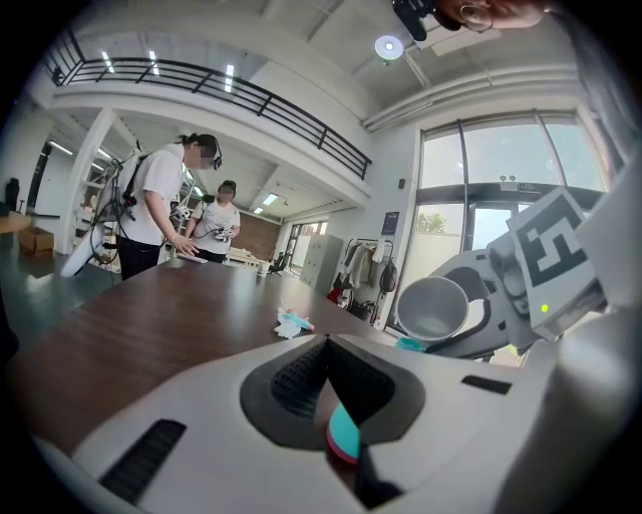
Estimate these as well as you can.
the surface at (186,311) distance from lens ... 10.2 in.
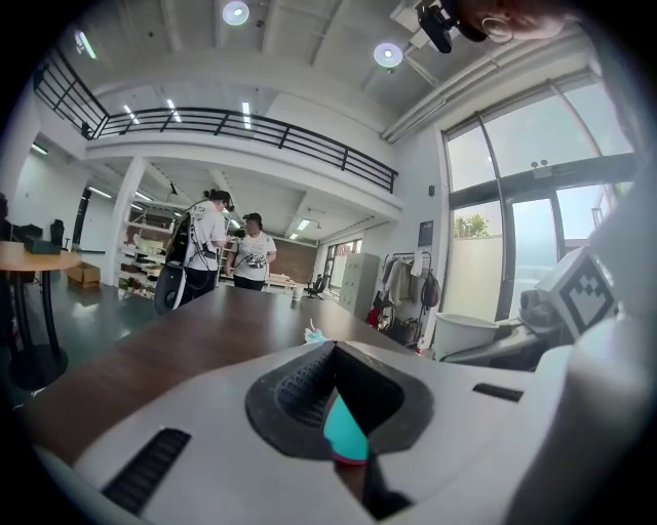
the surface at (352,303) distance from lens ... 130.0 in.
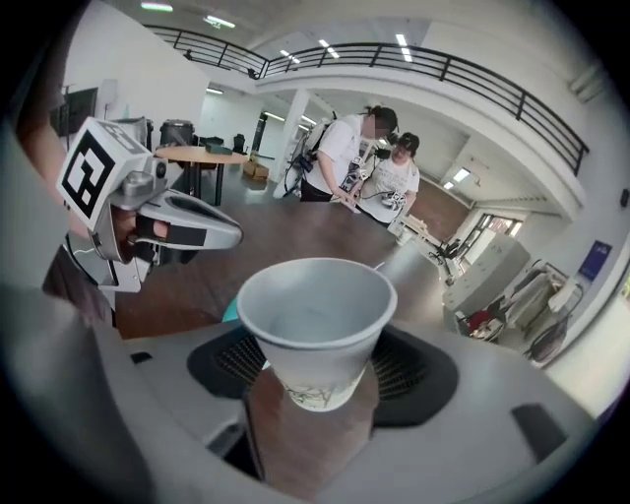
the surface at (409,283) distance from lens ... 19.6 in.
